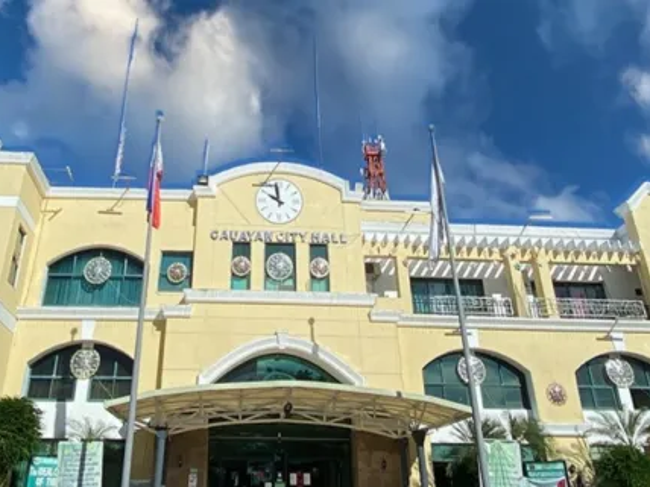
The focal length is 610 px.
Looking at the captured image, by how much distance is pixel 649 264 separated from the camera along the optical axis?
23.5 m

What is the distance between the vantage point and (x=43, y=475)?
47.8 feet

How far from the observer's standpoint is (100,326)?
18.8 meters

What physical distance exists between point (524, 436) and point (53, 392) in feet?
46.1

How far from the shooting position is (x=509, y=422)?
1863 cm

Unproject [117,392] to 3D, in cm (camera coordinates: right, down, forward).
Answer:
(-641, 461, 1832)

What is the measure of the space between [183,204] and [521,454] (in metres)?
13.3

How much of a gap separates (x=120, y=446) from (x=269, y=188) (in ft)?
32.4

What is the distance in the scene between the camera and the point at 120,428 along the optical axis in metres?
17.5

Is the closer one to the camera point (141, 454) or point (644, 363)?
point (141, 454)

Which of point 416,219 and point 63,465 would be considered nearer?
point 63,465

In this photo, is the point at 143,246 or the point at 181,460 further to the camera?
the point at 143,246

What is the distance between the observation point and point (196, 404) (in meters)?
15.6

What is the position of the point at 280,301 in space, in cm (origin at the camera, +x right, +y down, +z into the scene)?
(-142, 179, 1894)

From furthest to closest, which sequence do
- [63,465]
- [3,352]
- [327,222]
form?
[327,222] → [3,352] → [63,465]

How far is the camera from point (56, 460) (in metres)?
14.8

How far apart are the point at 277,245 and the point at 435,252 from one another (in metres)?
6.01

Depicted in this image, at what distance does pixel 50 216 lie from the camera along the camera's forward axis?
68.3 ft

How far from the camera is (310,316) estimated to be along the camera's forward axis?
746 inches

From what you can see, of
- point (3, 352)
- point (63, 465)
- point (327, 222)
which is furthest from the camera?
point (327, 222)

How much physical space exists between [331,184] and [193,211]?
198 inches

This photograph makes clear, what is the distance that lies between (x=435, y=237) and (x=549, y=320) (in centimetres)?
663

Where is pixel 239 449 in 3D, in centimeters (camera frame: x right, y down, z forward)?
(-262, 627, 1841)
